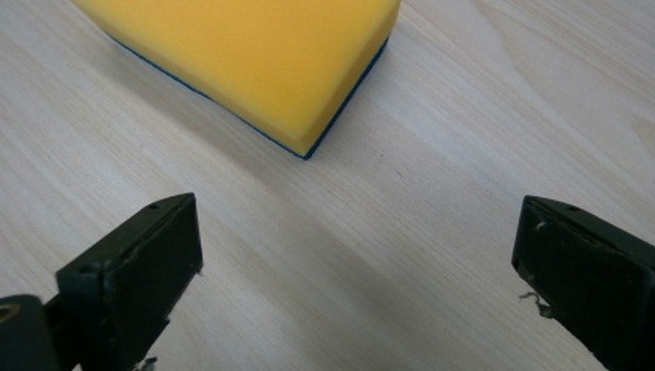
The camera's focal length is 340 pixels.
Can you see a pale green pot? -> No
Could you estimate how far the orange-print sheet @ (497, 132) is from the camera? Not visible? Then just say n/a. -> n/a
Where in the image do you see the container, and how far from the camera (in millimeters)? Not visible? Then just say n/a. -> n/a
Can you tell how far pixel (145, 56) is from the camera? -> In this image, the depth of pixel (145, 56) is roughly 134mm.
